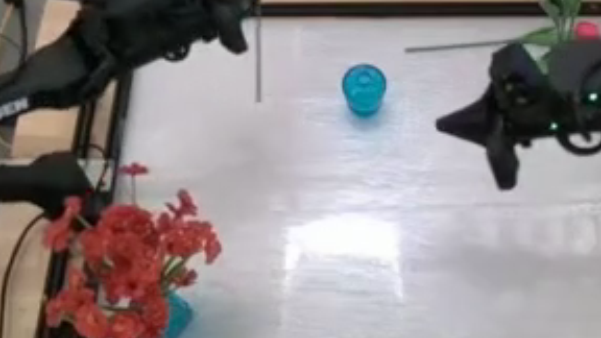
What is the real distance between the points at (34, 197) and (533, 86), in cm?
66.5
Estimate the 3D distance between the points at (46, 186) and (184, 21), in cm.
30.2
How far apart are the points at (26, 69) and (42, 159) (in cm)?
21.2
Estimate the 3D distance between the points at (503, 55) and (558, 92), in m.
0.069
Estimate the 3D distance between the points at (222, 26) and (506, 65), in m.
0.329
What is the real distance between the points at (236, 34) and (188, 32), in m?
0.073
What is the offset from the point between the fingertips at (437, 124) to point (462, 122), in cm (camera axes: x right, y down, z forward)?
2.4, -0.3, -3.4
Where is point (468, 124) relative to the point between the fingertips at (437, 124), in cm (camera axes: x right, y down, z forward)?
3.1, -0.1, -3.8
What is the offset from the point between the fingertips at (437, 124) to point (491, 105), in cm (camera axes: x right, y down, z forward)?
5.8, -2.2, -2.5
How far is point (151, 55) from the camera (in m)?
0.795
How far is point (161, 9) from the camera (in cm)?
80.7
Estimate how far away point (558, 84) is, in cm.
70.1
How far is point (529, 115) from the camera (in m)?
0.699
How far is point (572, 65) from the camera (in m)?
0.617
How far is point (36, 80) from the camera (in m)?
0.735
